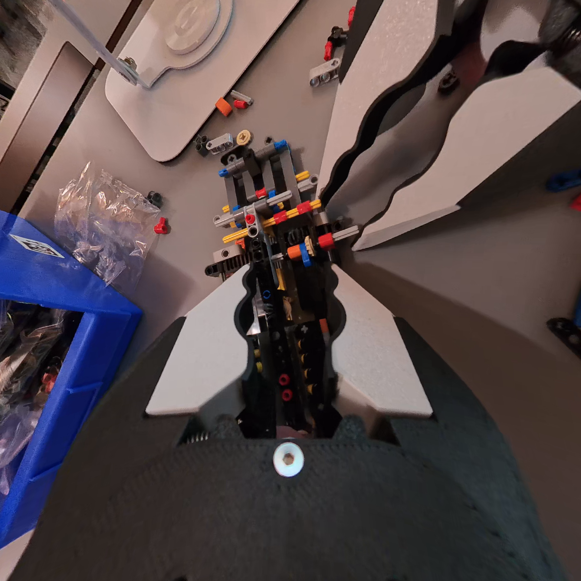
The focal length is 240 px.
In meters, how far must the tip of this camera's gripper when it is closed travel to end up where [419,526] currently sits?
0.13

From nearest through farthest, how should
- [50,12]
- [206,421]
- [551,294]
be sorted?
1. [206,421]
2. [551,294]
3. [50,12]

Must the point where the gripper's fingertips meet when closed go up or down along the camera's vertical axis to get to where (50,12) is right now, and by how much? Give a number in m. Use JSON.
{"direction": "up", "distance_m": 2.257}

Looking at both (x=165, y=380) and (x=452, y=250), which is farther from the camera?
(x=452, y=250)

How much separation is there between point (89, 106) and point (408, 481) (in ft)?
1.44

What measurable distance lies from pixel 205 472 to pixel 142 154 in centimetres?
29.6

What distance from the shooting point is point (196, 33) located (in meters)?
0.22

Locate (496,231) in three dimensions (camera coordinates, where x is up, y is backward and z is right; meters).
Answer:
(0.032, -0.132, 0.112)

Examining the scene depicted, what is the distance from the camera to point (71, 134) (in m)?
0.30

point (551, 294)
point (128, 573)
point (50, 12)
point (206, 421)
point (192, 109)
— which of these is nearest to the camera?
point (128, 573)

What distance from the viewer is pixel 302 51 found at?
18.9cm

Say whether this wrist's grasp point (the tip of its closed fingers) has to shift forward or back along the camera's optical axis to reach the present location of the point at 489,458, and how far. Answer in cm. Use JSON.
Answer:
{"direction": "back", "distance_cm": 9.9}

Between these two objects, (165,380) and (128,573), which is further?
(165,380)

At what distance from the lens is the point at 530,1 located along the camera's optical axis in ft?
0.24

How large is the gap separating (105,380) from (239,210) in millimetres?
195

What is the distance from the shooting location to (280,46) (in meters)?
0.20

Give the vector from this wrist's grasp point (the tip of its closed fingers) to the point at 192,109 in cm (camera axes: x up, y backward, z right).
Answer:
(15.0, -7.1, -9.0)

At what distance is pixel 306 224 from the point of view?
6.01 inches

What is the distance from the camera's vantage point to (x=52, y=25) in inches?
13.69

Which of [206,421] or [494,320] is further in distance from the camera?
[494,320]

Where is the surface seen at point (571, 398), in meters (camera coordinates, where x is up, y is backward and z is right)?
(-0.051, -0.115, 0.132)

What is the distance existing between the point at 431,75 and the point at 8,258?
11.23 inches

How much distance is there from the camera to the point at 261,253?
149 mm

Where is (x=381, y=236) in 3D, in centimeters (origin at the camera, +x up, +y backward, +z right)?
(3.0, -13.4, 5.0)

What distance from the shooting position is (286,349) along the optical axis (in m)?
0.14

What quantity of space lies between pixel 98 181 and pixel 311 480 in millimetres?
328

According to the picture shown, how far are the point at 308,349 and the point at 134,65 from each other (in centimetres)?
30.7
